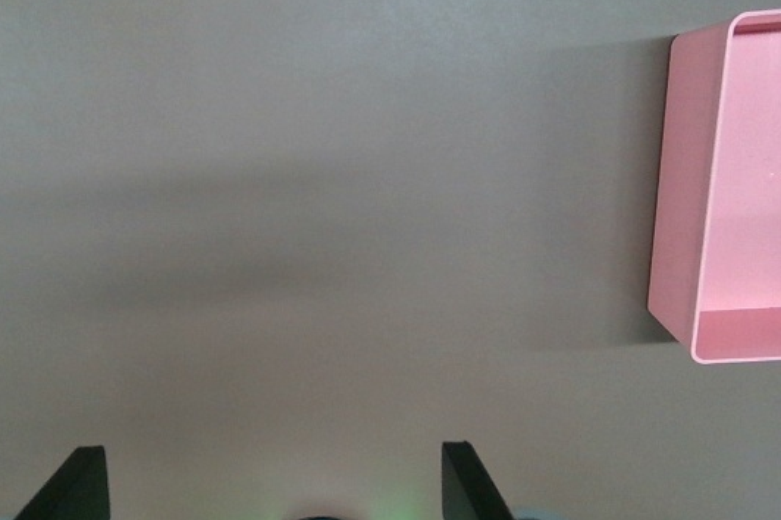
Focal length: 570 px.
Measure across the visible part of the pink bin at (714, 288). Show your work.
True size ≈ 31.6 cm
Edge pixels: (714, 25), (714, 362)
Size in the image = 362 - 25 = 337 px
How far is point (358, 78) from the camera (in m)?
0.587
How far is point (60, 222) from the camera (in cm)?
64.4
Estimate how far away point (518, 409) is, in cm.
68.1
